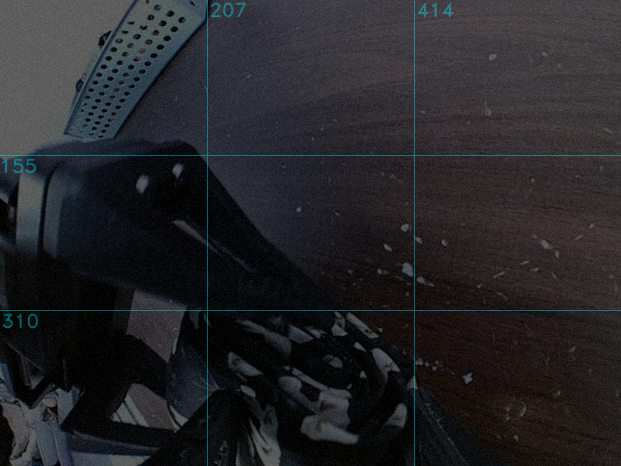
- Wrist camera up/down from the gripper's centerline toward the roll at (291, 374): Up.
